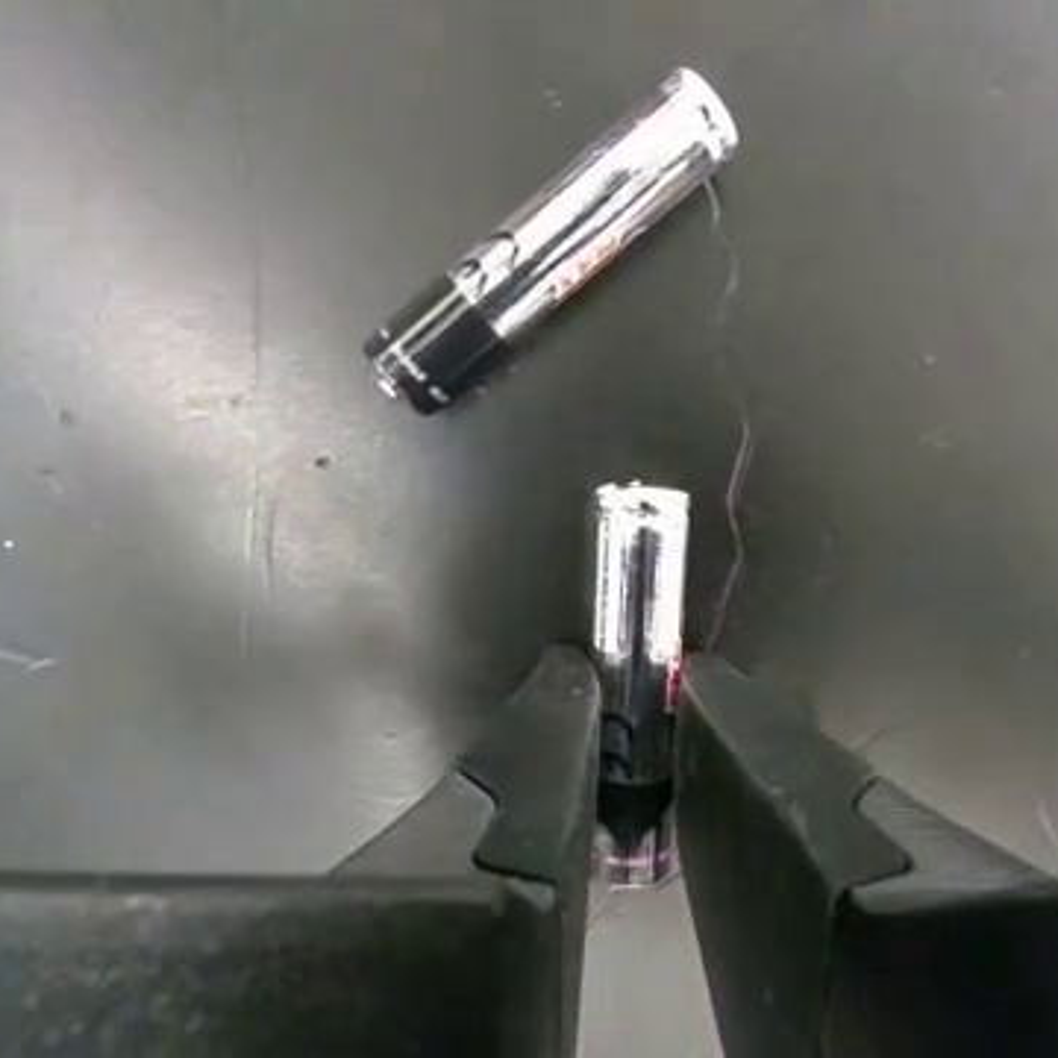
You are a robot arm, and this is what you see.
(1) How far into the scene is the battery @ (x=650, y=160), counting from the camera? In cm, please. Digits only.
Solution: 9.6
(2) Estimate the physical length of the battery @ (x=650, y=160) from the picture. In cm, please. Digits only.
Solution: 4.6
